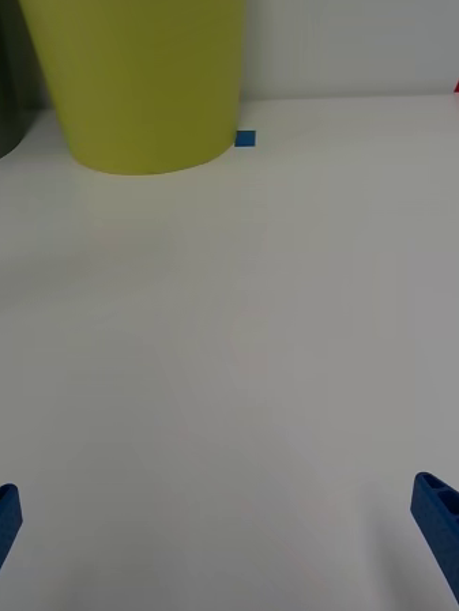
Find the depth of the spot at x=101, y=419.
I'd estimate 24.7 centimeters.
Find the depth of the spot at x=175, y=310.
I'd estimate 31.1 centimeters.
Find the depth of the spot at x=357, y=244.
I'd estimate 36.2 centimeters.
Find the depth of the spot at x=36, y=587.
I'd estimate 18.6 centimeters.
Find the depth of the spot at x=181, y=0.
I'd estimate 37.6 centimeters.
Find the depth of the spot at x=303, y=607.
I'd estimate 17.9 centimeters.
